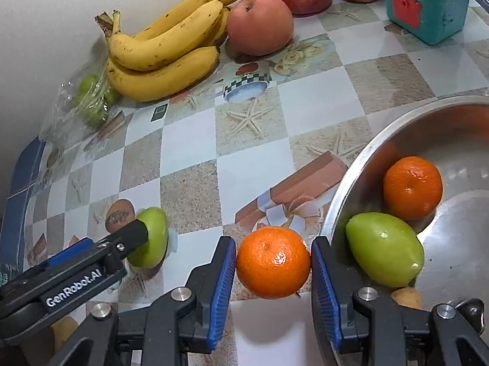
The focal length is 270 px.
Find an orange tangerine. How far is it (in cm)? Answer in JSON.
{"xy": [272, 261], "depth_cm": 11.5}
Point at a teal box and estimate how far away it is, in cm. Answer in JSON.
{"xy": [429, 2], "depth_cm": 16.7}
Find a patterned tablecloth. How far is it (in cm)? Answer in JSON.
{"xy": [193, 159], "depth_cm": 24.7}
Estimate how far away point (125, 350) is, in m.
0.06
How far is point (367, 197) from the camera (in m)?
0.16
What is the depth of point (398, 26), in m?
0.23
